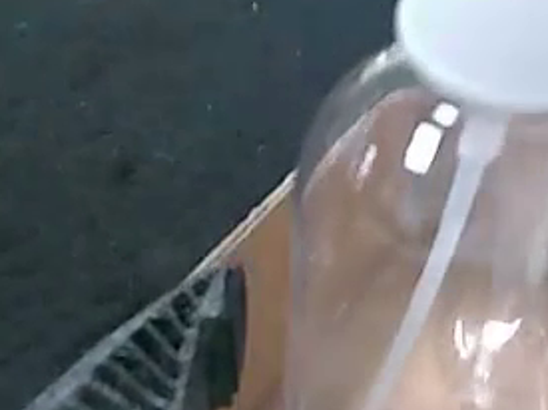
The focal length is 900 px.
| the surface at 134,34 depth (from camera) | 263 millimeters |
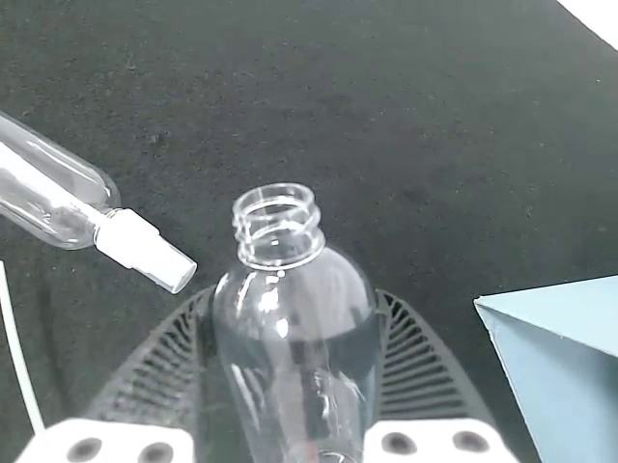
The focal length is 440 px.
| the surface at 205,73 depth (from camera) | 269 millimeters |
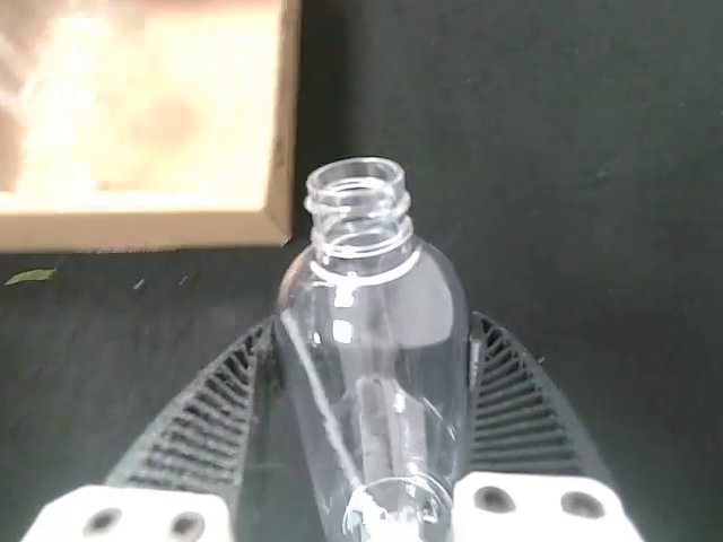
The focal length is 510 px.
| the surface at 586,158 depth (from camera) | 241 millimeters |
